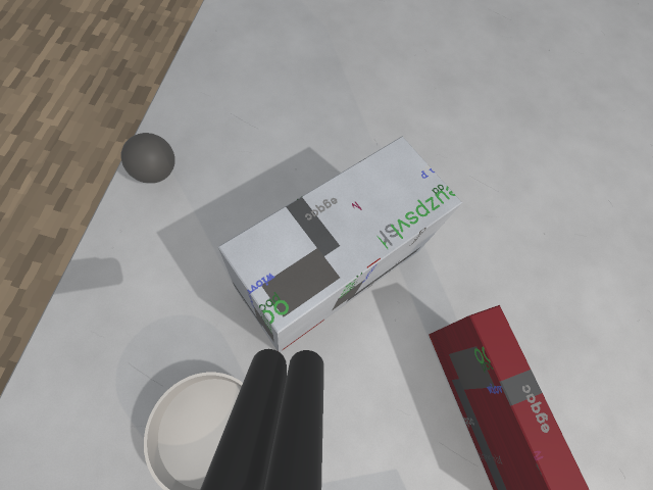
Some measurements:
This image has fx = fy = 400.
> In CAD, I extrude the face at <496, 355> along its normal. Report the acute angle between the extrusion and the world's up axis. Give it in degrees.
1 deg
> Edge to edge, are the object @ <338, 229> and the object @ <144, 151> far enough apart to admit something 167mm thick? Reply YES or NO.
NO
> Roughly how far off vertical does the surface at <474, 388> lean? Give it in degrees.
0 deg
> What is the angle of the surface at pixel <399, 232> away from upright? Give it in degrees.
90 deg
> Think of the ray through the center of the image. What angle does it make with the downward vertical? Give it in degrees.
22 deg
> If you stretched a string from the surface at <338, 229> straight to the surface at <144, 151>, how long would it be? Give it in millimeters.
171mm
